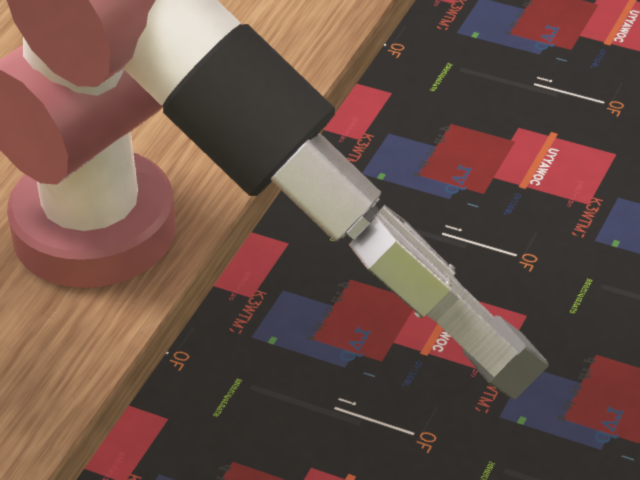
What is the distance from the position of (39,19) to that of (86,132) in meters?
0.156

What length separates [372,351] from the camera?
2.447m

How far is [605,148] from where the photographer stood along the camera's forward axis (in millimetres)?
2687

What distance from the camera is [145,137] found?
5.152 ft

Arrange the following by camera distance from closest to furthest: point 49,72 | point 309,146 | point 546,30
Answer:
point 309,146, point 49,72, point 546,30

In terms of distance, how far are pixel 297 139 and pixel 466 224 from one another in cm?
140.8

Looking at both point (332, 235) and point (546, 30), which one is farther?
point (546, 30)

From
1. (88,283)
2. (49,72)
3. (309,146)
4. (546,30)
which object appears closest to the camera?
(309,146)

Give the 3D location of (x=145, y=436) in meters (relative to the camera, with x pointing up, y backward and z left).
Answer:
(-0.219, -2.365, 0.194)

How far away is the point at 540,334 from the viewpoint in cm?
245.7

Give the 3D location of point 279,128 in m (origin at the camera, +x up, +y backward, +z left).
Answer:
(0.063, -1.201, 0.023)

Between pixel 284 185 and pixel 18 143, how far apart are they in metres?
0.272

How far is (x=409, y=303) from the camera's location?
1.189m

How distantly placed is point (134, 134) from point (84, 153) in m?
0.199

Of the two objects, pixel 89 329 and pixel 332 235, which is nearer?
pixel 332 235

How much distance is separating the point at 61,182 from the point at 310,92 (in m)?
0.267

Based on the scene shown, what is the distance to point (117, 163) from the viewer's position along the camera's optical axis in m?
1.422

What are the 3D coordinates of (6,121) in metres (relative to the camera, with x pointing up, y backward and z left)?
(0.078, -1.391, 0.205)

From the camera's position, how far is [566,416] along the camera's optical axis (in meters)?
2.365

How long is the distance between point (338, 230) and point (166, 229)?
0.966 feet

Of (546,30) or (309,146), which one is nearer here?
(309,146)

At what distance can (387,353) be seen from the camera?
244.4 cm

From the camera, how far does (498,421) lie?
2363mm
